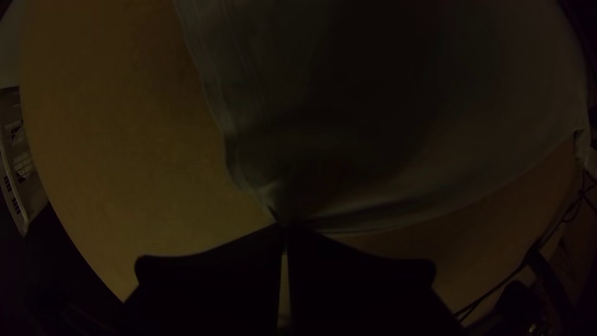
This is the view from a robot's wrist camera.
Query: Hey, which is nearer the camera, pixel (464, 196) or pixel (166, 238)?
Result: Pixel (464, 196) is closer to the camera.
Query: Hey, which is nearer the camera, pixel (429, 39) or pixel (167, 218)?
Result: Pixel (429, 39) is closer to the camera.
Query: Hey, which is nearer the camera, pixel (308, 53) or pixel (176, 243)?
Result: Pixel (308, 53) is closer to the camera.
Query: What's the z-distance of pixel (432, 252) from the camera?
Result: Pixel (432, 252) sits about 122 mm away.
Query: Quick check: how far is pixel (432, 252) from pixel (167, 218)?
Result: My estimate is 188 mm.
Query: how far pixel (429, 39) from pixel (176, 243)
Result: Roughly 198 mm.
